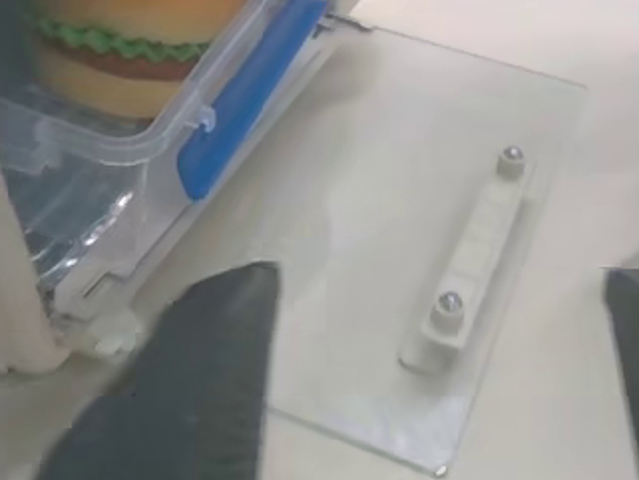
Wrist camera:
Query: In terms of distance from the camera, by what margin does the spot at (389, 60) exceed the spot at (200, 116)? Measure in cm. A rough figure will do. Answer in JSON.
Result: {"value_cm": 14}
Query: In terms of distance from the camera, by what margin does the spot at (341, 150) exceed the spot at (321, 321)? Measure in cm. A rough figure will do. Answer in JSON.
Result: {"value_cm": 7}
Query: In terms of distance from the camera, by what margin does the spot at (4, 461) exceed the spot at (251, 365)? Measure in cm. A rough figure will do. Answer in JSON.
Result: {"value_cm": 18}
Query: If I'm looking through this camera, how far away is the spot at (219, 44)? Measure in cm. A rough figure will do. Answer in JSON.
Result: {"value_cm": 30}
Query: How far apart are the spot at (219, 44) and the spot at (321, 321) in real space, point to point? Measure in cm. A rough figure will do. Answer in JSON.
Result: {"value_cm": 11}
